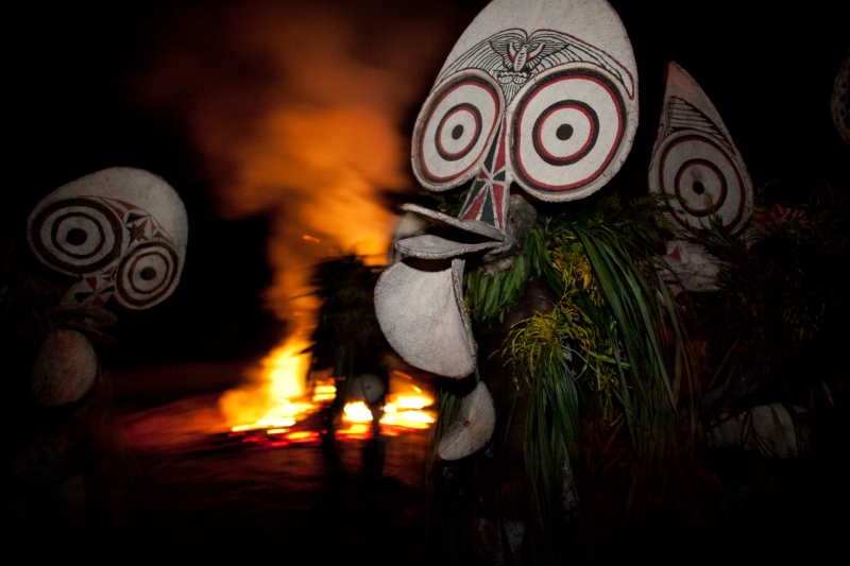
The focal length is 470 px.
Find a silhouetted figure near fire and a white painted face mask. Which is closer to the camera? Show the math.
Silhouetted figure near fire: pixel (351, 348), depth ≈ 339.4 cm
White painted face mask: pixel (103, 263), depth ≈ 227.8 cm
Depths: 227.8 < 339.4
Closer: white painted face mask
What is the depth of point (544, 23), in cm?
177.8
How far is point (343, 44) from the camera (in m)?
3.035
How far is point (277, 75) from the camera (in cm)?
299.0
